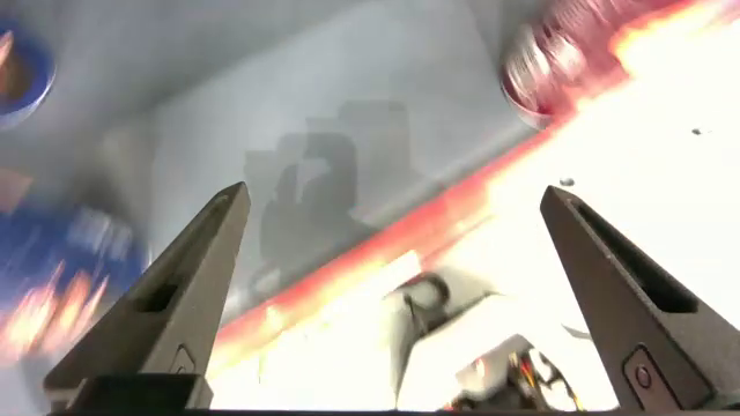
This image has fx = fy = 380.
Input: Tell me how far into the scene pixel x=311, y=224 sits, measured from the camera.
1: 807 millimetres
2: 122 millimetres
3: 229 millimetres
4: 430 millimetres
Output: 3
Input: Quick one: depth of pixel x=508, y=147?
1: 471 millimetres
2: 245 millimetres
3: 128 millimetres
4: 67 millimetres
Output: 2
Input: From where this photo was taken, how far away is pixel x=308, y=238?
1: 227 millimetres
2: 381 millimetres
3: 1075 millimetres
4: 640 millimetres
Output: 1
Input: Next, the distance between pixel x=296, y=145 and pixel x=430, y=244.
1: 106 millimetres
2: 169 millimetres
3: 42 millimetres
4: 67 millimetres
Output: 1
Input: how far is it pixel x=508, y=147 to pixel x=68, y=53
1: 624 millimetres
2: 301 millimetres
3: 145 millimetres
4: 70 millimetres
Output: 2
Input: Is pixel x=430, y=244 less than 600 millimetres away from where the picture was taken?
1: Yes
2: No
Output: 1
